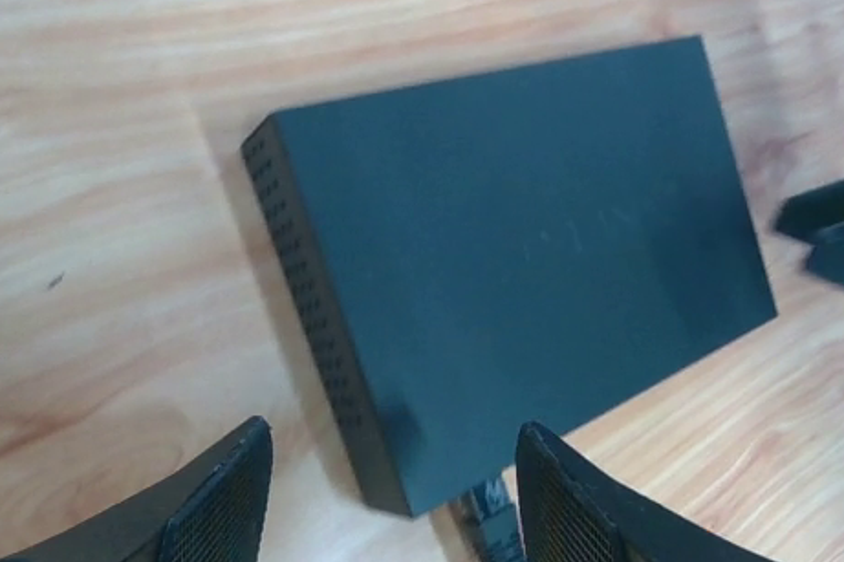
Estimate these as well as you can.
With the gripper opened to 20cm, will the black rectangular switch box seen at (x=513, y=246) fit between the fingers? Yes
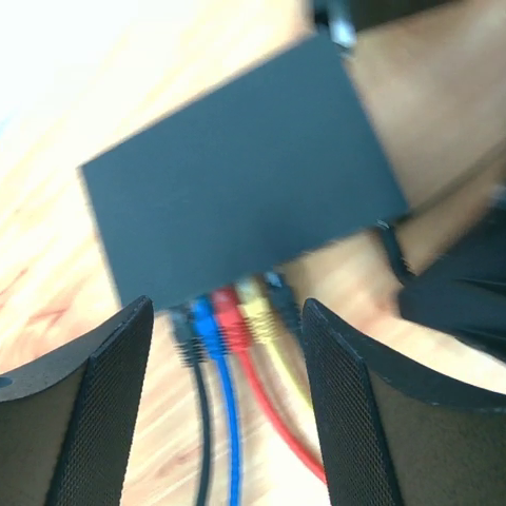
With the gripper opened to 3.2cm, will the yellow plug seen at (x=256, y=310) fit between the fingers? Yes
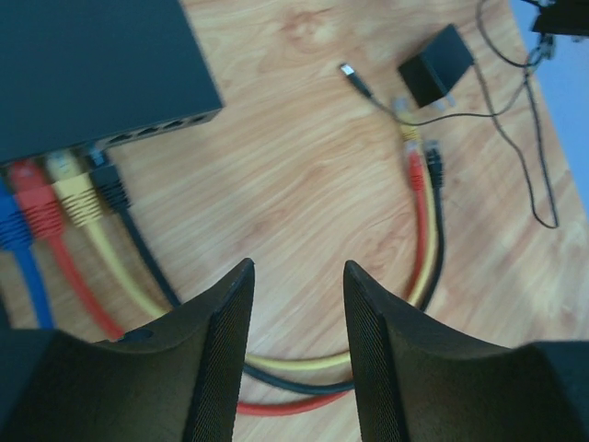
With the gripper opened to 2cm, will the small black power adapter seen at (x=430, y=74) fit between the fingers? No
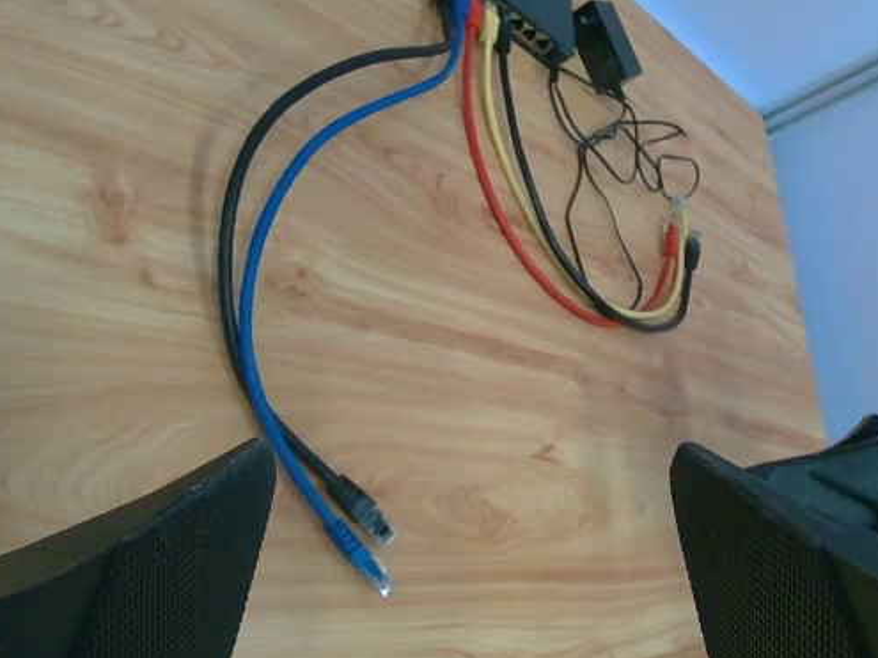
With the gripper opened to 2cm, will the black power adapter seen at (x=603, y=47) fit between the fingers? No
